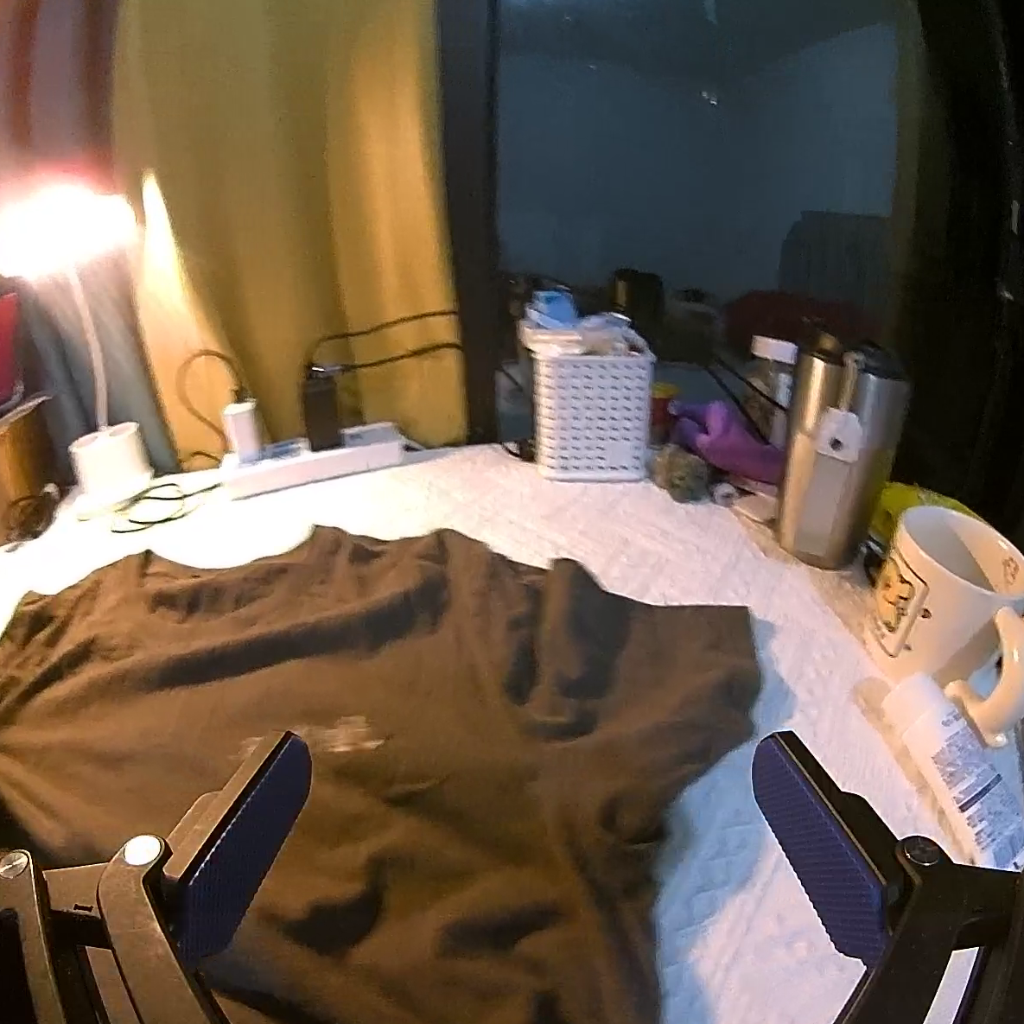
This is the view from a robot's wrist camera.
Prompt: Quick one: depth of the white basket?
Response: 16.9 in

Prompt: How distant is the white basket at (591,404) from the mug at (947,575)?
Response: 12.2 in

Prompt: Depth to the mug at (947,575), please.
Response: 8.3 in

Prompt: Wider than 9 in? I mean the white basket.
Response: no

